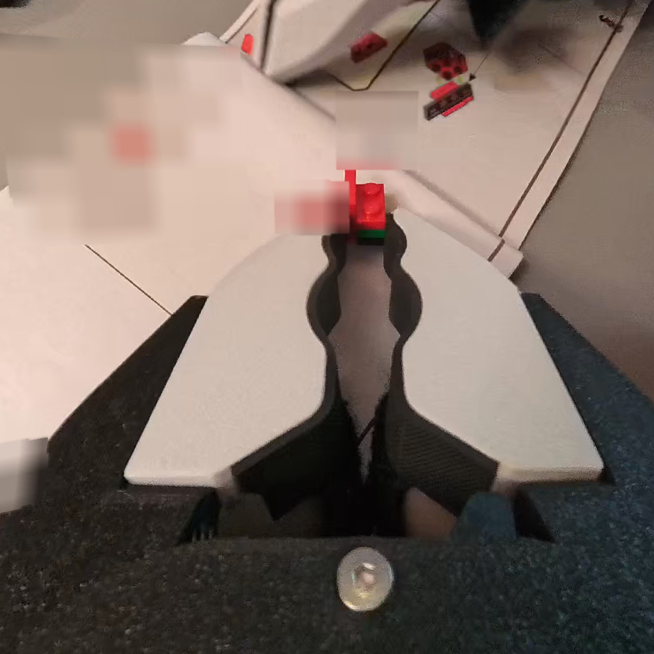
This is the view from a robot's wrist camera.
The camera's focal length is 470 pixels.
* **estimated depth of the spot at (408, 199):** 15.0 centimeters.
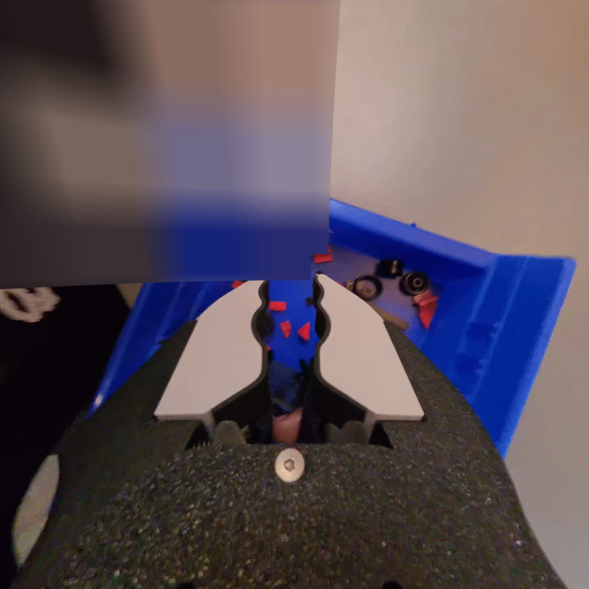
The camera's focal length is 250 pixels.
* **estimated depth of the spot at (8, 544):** 20.9 centimeters.
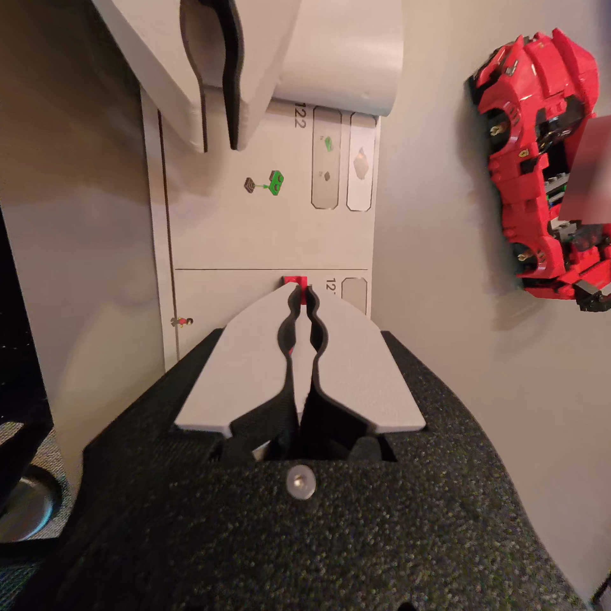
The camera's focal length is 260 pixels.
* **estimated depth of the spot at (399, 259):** 17.2 centimeters.
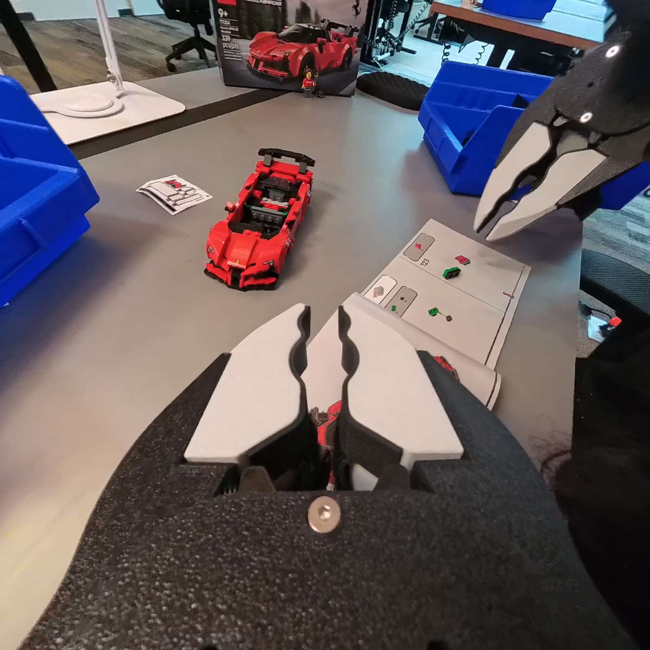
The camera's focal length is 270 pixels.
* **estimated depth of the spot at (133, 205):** 28.7 centimeters.
